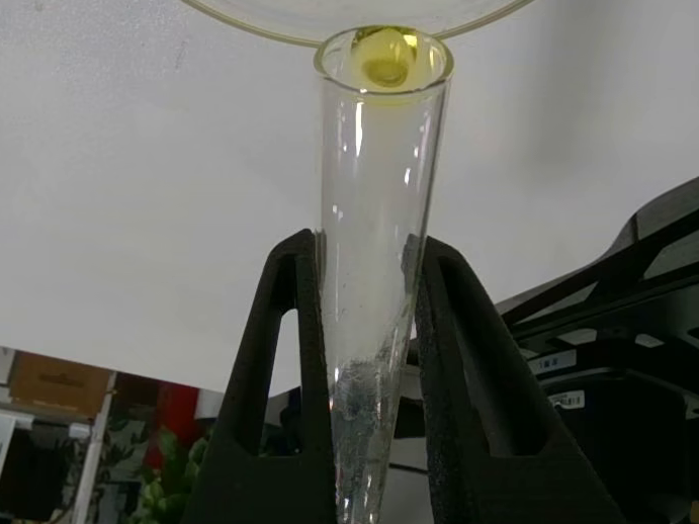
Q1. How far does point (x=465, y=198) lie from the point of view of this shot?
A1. About 252 millimeters

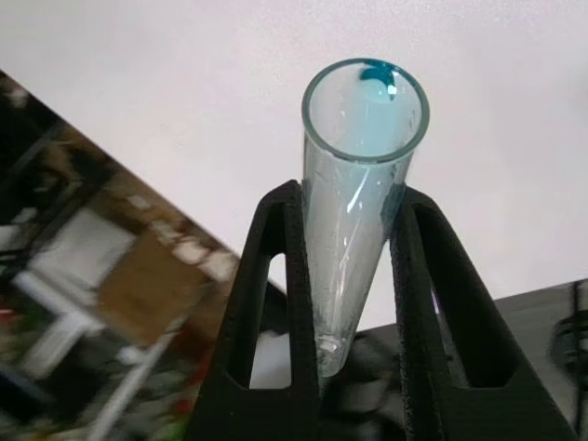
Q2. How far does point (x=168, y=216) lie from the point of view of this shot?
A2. About 2609 millimeters

